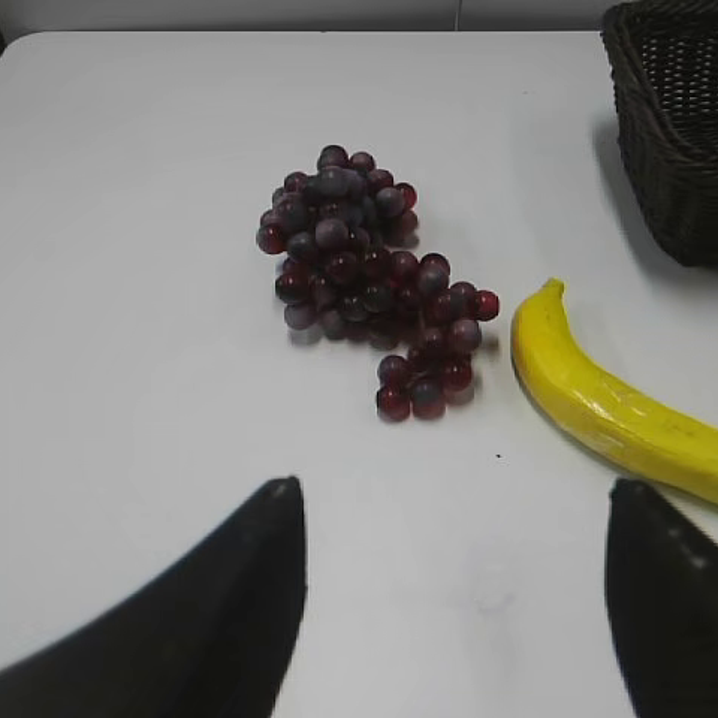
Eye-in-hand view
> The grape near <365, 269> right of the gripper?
no
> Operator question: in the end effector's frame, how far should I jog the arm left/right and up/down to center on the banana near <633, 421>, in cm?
right 9.2 centimetres, down 9.5 centimetres
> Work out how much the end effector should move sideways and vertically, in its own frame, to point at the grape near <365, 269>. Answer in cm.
left 4.6 centimetres, down 3.4 centimetres
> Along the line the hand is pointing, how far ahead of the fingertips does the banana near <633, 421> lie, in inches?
9.0 inches
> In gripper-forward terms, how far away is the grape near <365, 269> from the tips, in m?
0.292 metres
